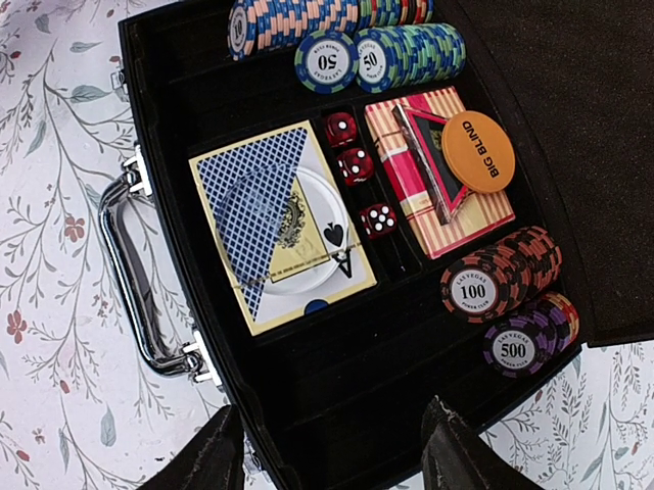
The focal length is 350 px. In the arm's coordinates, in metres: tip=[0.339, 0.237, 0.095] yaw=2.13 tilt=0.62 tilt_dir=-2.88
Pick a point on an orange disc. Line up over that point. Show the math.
Orange disc: at (477, 148)
Spot straight below the gripper: (300, 367)
Gap right in the picture ≈ 0.093 m
Gap up in the picture ≈ 0.113 m
Picture right, in the arm's axes = (cos(yaw), sin(yaw)) = (cos(2.13), sin(2.13)) = (-0.531, 0.848)
Picture up, in the arm's axes = (-sin(yaw), cos(yaw)) = (-0.848, -0.531)
Move = gap right · picture right + gap up · picture up = 0.093 · (-0.531, 0.848) + 0.113 · (-0.848, -0.531) = (-0.145, 0.019) m
Goal = tip + move = (0.339, 0.237) + (-0.145, 0.019) = (0.194, 0.256) m
Length of the move = √((-0.145)² + 0.019²) = 0.146 m
Already lined up (within 0.02 m)? 0.146 ≥ 0.02, so no
